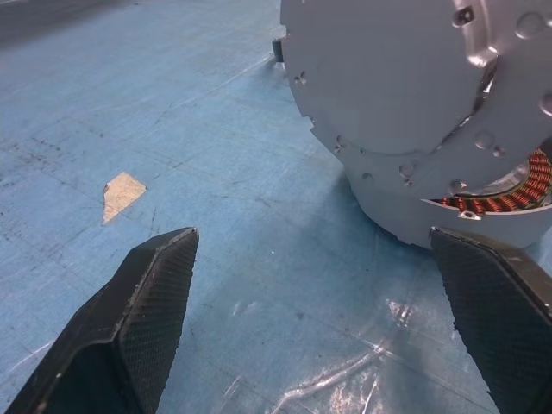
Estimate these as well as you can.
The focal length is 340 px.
Weighing the lid at column 405, row 78 against pixel column 334, row 366 for camera distance, the nearer is the lid at column 405, row 78.
The depth of the blue mat at column 172, row 113 is 23.4 cm.
Looking at the housing at column 509, row 202 and the tan scrap at column 122, row 191, the one further back is the tan scrap.
Ranking pixel column 82, row 72 and pixel column 122, row 124 by depth, the farther comes out as pixel column 82, row 72.
The real-world distance between the lid at column 405, row 78 and the housing at column 509, row 202 is approximately 6.9 cm.
The camera sees pixel column 138, row 49 at a depth of 31.6 cm.
